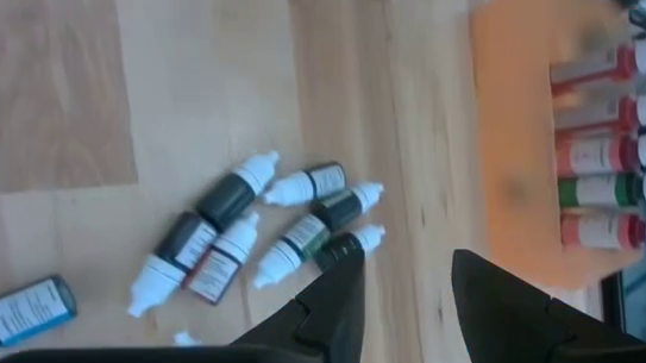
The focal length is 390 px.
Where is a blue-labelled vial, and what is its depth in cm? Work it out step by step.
Location: (25, 308)
Edges: (20, 288), (38, 333)
Size in pixels = sqrt((38 - 20)^2 + (333 - 288)^2) = 48 px
Physical size: about 1.8 cm
Depth = focal length * physical size / size in pixels = 390 * 1.8 / 48 = 14.6 cm
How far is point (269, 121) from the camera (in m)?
0.216
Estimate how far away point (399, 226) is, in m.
0.274
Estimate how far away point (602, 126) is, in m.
0.374
